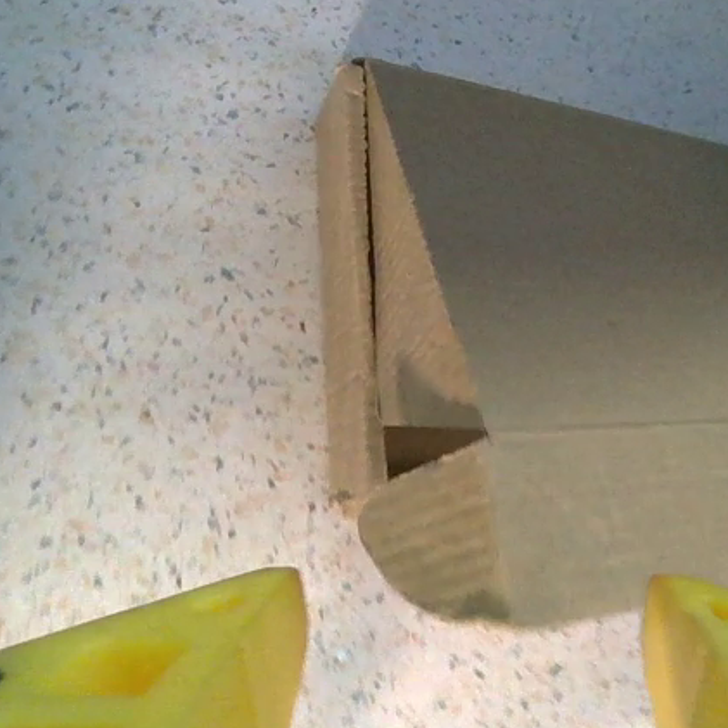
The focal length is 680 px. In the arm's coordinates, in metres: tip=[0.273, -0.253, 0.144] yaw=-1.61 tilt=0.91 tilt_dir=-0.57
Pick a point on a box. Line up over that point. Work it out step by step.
Box: at (606, 381)
Spot straight below the gripper: (232, 577)
Offset right in the image ~ 0.059 m
Offset up in the image ~ 0.048 m
Image right, in the arm's axes = (cos(yaw), sin(yaw)) = (cos(-1.61), sin(-1.61)) = (-0.039, -0.999)
Image up, in the arm's axes = (-sin(yaw), cos(yaw)) = (0.999, -0.039)
Move = offset right * image right + offset up * image up = 0.059 * (-0.039, -0.999) + 0.048 * (0.999, -0.039) = (0.046, -0.061) m
Target = tip + move = (0.273, -0.253) + (0.046, -0.061) = (0.319, -0.314) m
Length of the move = sqrt(0.046**2 + (-0.061)**2) = 0.076 m
Already lined up (within 0.02 m)? 0.076 >= 0.02, so no
